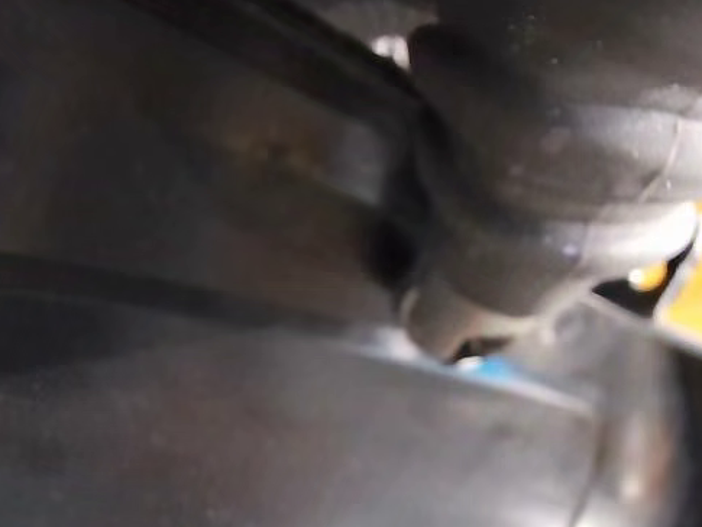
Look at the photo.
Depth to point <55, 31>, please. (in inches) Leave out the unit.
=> 3
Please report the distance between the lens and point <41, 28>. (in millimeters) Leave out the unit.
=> 72
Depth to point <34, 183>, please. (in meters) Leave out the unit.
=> 0.08
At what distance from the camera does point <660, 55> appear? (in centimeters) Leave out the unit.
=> 4
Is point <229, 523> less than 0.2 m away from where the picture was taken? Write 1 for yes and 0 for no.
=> 1
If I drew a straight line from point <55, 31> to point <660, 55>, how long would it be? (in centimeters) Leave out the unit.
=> 8
